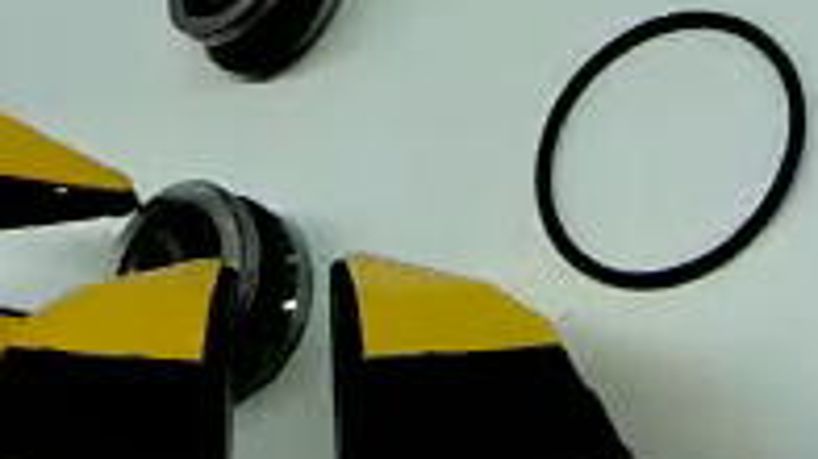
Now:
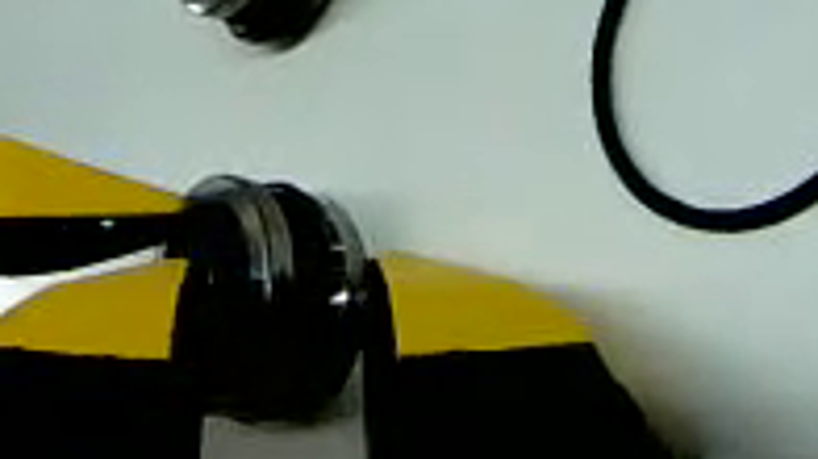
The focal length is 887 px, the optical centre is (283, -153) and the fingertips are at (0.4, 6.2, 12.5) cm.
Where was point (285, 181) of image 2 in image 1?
[250, 196]
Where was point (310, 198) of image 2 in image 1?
[271, 214]
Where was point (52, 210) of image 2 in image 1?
[10, 171]
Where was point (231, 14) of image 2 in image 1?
[217, 43]
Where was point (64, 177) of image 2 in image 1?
[24, 143]
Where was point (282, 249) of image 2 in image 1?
[252, 256]
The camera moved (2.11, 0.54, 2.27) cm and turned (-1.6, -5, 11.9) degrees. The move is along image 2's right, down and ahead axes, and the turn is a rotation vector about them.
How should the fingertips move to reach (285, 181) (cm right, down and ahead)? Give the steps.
In image 1: (250, 196)
Lens distortion: significant, but it mostly cancels in the depth
Corrected for the turn = (250, 196) rotated by (1.6, 5, -11.9) degrees = (397, 161)
Disparity in x = 397 − 285 = 112 px
Pixels from centre = 397 − 283 = 114 px
Depth = (focal length × move right − pixels from centre × move ahead) / disparity = (887 × 2.11 − 114 × 2.27) / 112 = (1871.57 − 258.78) / 112 = 1612.79 / 112 = 14.4 cm
Right of the camera ≈ 0.0 cm
Down from the camera ≈ 5.7 cm
From the fingertips = (right, down, depth) − fingertips = (0.0, 5.7, 14.4) − (0.4, 6.2, 12.5) = (-0.4, -0.5, 1.9) cm
Is that point where the fingertips would close? no
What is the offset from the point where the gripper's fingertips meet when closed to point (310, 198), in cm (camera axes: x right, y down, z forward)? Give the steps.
In image 1: (271, 214)
Lens distortion: significant, but it mostly cancels in the depth
Corrected for the turn = (271, 214) rotated by (1.6, 5, -11.9) degrees = (421, 174)
Disparity in x = 421 − 310 = 111 px
Pixels from centre = 421 − 283 = 138 px
Depth = (focal length × move right − pixels from centre × move ahead) / disparity = (887 × 2.11 − 138 × 2.27) / 111 = (1871.57 − 313.26) / 111 = 1558.31 / 111 = 14.0 cm
Right of the camera ≈ 0.5 cm
Down from the camera ≈ 5.9 cm
From the fingertips = (right, down, depth) − fingertips = (0.5, 5.9, 14.0) − (0.4, 6.2, 12.5) = (0.1, -0.3, 1.5) cm
Is that point where the fingertips would close? no
